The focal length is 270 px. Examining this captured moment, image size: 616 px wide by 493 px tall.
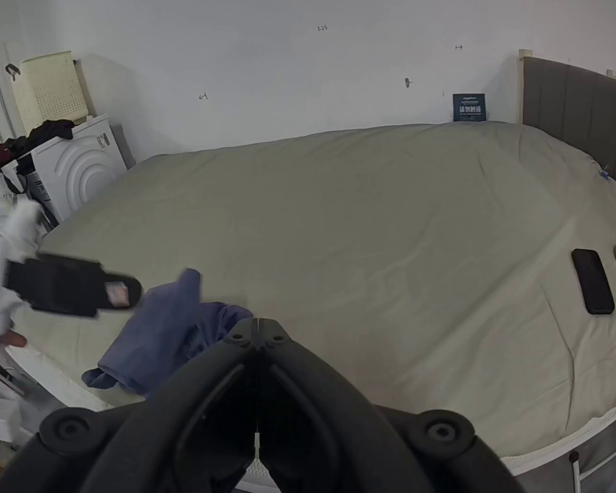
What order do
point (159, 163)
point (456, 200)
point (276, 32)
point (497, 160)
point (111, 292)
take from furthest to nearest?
1. point (159, 163)
2. point (276, 32)
3. point (497, 160)
4. point (456, 200)
5. point (111, 292)

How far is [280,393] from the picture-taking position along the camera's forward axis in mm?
81

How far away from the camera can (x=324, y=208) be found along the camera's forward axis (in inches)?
24.28

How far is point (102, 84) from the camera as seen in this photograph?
1.058 meters

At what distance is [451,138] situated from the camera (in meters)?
0.853

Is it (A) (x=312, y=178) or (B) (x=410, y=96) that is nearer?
(A) (x=312, y=178)

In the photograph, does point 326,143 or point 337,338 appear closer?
point 337,338

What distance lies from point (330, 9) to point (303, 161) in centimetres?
70.8

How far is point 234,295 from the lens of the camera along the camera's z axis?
0.447 meters

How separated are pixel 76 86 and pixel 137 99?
0.451 meters

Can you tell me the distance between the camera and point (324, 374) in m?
0.075

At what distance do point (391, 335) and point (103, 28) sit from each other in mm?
1861

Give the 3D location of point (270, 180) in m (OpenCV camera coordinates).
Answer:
(-0.108, -0.194, 0.773)

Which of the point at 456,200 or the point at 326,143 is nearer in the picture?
the point at 456,200

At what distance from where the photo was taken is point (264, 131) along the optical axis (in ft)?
3.976

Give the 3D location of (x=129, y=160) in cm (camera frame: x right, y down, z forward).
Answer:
(-113.8, -53.1, 138.7)

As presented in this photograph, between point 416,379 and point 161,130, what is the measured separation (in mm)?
1566

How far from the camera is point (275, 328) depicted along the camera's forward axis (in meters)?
0.102

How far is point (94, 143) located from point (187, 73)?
2.066 ft

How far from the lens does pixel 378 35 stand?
2.890 ft

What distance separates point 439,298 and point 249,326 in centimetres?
36.7

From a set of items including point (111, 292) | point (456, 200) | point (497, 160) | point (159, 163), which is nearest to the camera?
point (111, 292)

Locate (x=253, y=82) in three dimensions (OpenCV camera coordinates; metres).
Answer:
(-0.233, -0.755, 1.059)
